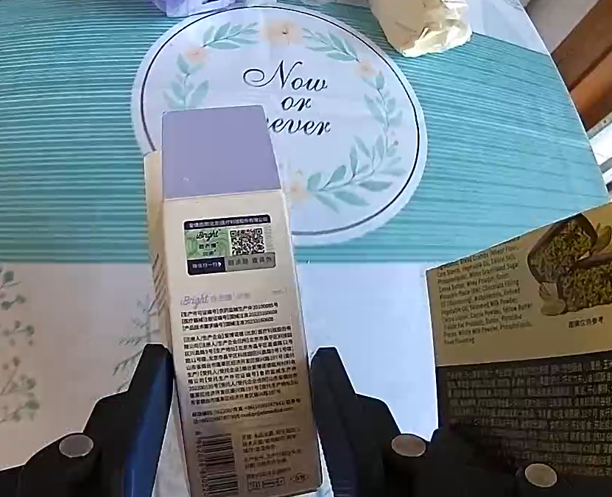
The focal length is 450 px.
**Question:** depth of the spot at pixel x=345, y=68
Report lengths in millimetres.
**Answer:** 320 millimetres.

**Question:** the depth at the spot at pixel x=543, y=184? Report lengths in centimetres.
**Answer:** 34.0 centimetres.

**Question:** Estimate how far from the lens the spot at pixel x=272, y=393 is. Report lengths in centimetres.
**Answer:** 11.0 centimetres.

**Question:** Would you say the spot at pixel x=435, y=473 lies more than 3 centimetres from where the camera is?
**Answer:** Yes.

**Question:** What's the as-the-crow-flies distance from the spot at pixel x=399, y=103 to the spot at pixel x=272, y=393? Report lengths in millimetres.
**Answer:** 270 millimetres.

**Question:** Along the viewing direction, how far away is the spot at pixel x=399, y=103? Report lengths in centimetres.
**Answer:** 32.2 centimetres.

